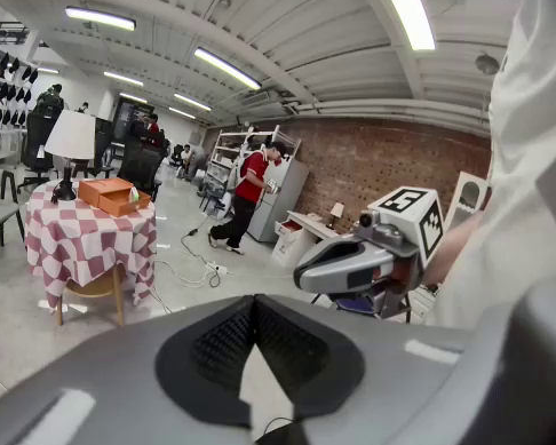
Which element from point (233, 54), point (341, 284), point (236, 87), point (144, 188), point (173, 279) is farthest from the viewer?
point (236, 87)

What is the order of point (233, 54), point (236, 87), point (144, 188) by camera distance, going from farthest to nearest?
point (236, 87) > point (233, 54) > point (144, 188)

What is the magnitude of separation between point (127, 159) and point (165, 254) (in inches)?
48.26

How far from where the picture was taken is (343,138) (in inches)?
105.91

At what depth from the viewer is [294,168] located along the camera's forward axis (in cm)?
277.9

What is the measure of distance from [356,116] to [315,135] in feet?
2.886

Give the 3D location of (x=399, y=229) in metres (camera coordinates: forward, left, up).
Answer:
(0.191, -0.145, -0.009)

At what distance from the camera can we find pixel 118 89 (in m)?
3.539

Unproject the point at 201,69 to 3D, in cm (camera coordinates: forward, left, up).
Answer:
(285.9, 160.8, 355.2)

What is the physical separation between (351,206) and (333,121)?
1.601 metres

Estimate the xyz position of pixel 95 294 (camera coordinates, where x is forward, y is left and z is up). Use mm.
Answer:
(503, 825, -360)

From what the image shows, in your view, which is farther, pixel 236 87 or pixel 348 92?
pixel 236 87

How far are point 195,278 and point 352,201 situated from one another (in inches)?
90.59

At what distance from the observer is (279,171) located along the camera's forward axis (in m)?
2.784

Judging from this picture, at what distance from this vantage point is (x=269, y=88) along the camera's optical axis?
119.46 inches

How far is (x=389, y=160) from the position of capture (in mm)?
2167

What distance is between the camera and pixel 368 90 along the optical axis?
86.77 inches

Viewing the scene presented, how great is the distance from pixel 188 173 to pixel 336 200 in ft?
15.132

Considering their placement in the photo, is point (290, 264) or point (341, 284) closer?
point (341, 284)

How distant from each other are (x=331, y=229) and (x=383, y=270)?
251.7 cm

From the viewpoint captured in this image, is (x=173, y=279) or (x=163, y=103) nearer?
(x=173, y=279)

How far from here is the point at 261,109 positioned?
3.764 metres

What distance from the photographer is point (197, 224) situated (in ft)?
8.281
